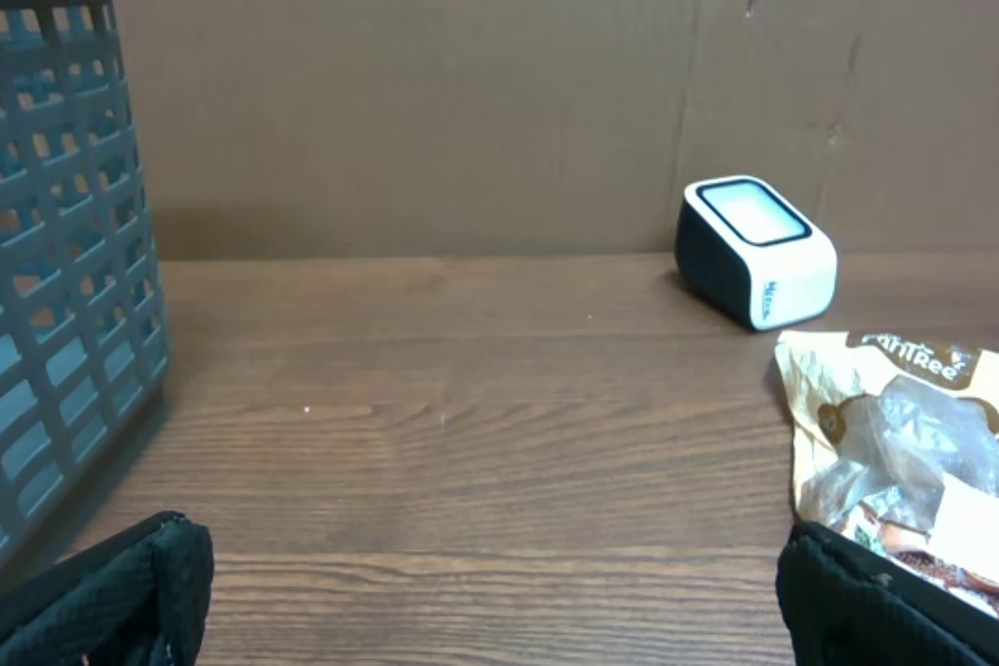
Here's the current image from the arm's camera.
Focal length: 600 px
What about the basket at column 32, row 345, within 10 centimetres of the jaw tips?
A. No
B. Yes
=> A. No
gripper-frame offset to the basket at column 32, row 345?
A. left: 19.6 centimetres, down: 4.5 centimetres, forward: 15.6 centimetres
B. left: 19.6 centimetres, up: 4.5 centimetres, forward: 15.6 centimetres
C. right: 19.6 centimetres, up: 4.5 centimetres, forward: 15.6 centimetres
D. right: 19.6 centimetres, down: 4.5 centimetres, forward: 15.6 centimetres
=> A. left: 19.6 centimetres, down: 4.5 centimetres, forward: 15.6 centimetres
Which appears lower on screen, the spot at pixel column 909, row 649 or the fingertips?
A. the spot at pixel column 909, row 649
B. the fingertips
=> A. the spot at pixel column 909, row 649
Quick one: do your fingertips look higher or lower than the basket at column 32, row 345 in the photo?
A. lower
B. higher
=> A. lower
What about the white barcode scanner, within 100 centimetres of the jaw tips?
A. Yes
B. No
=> A. Yes
